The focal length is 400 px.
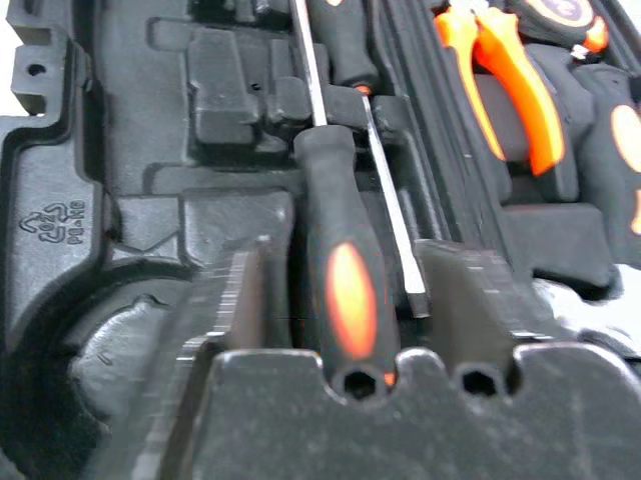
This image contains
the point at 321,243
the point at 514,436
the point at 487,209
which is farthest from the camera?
the point at 487,209

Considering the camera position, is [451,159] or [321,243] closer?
[321,243]

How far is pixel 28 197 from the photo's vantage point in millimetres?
105

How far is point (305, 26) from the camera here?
163 millimetres

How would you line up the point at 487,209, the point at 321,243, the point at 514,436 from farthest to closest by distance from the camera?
the point at 487,209, the point at 321,243, the point at 514,436

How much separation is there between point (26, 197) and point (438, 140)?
133mm

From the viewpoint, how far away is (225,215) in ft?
0.39

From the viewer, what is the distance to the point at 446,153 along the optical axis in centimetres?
14.7

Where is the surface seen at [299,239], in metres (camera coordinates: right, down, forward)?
(-0.005, 0.001, 0.123)

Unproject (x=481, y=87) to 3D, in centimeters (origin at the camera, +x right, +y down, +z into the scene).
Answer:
(7.4, -6.7, 17.9)

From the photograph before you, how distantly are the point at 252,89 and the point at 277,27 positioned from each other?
0.04m

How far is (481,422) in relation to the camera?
0.05 metres

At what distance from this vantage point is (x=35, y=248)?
0.10 metres

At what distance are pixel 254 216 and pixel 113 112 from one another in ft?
0.23

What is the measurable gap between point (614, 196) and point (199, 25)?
0.19 metres

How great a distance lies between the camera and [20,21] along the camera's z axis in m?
0.12

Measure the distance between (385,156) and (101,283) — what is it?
0.10 m

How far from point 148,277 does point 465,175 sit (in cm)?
11.2

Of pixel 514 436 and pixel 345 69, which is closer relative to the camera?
pixel 514 436

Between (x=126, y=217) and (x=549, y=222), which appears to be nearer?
(x=126, y=217)

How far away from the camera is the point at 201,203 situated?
120 millimetres

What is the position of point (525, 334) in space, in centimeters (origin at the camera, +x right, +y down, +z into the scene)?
(3.4, 1.6, 6.4)

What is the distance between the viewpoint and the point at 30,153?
0.11 metres
